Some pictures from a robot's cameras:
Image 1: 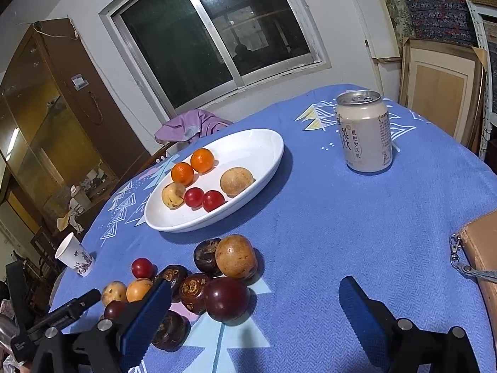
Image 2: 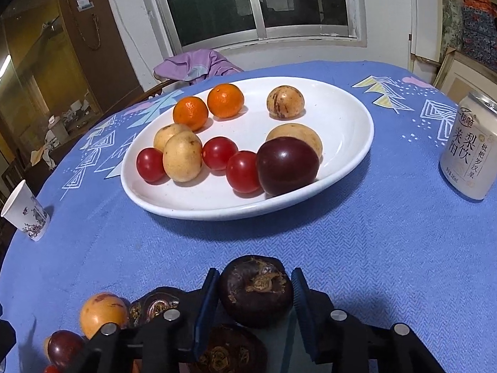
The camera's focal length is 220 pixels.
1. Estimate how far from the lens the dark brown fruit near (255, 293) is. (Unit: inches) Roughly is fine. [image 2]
4 inches
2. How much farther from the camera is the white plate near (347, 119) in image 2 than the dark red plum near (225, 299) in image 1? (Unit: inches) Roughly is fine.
1 inch
